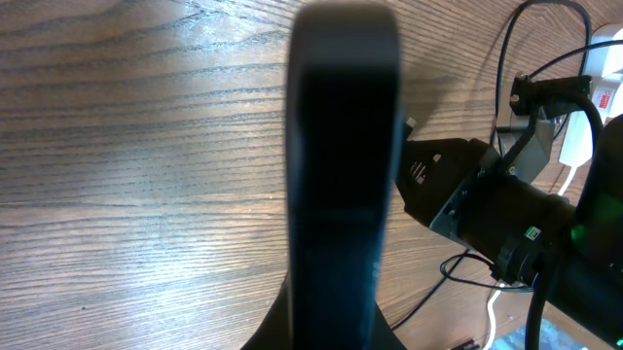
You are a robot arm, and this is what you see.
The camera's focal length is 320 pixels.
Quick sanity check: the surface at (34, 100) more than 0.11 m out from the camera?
yep
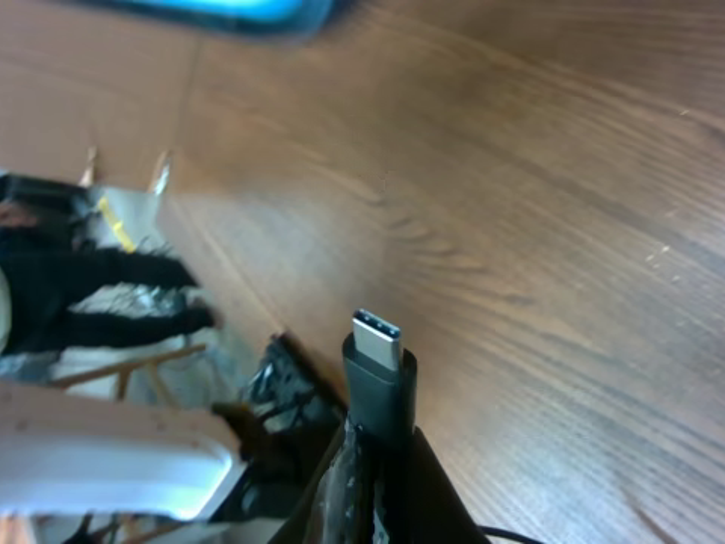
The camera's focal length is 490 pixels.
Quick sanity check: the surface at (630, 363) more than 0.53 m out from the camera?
nope
